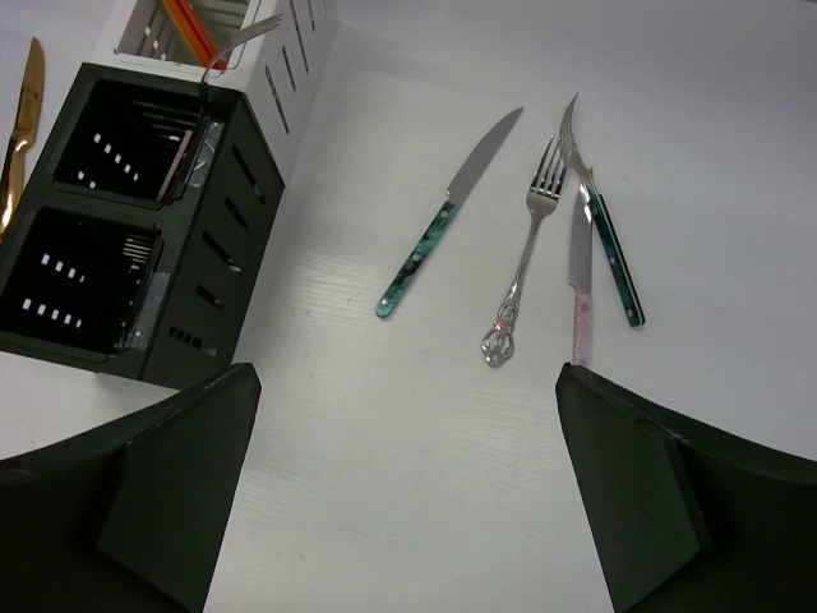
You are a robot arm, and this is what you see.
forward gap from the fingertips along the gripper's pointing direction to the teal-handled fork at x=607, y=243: 231 mm
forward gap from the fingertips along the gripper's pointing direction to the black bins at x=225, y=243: 171 mm
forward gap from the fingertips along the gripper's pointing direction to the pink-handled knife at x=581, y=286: 200 mm
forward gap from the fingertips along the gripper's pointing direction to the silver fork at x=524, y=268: 215 mm
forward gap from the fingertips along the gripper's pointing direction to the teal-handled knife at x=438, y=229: 242 mm
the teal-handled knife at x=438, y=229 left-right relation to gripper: right
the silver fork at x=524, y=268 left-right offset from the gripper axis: right: 98 mm
